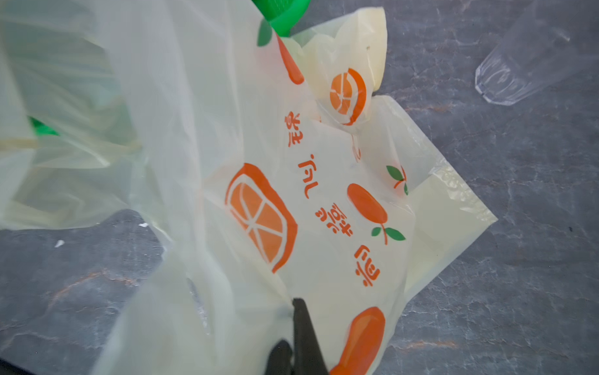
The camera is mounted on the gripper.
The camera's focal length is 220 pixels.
Prompt: Which would the camera see as farther away: the point at (289,23) or the point at (440,108)? Return JSON.
Response: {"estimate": "point at (440,108)"}

Prompt: Tell me the distance between the camera and the point at (460,150). Answer in cm. Return JSON.
Response: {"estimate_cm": 29}

Prompt: Depth estimate for the point at (429,310), please. Answer in cm. Return JSON.
Response: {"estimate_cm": 26}

Prompt: How far is the point at (289,23) located from the point at (499,76)? Answer in cm. Return JSON.
Response: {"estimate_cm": 27}

Prompt: What distance separates the point at (50,322) from the camera? Answer in cm. Return JSON.
Response: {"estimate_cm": 26}

